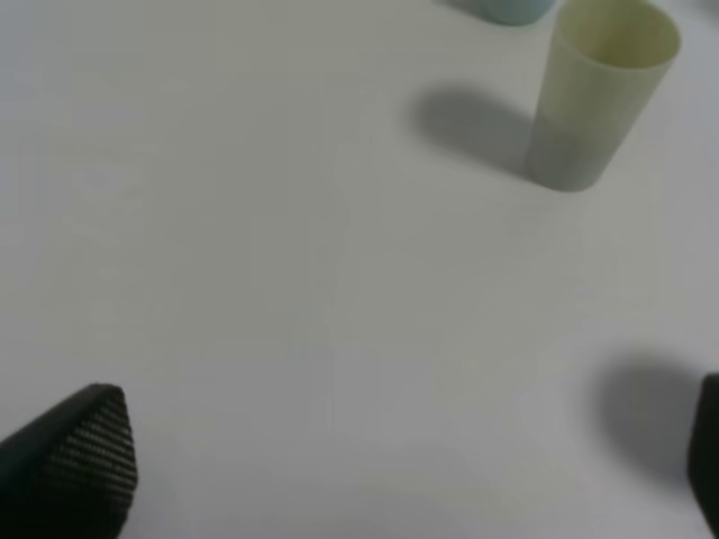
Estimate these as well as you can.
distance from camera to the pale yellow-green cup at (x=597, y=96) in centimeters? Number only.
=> 33.5
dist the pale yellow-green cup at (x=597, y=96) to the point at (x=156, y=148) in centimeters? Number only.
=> 25.1
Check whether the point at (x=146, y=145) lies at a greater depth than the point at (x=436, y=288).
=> yes
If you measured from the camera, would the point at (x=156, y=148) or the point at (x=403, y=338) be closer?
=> point at (x=403, y=338)
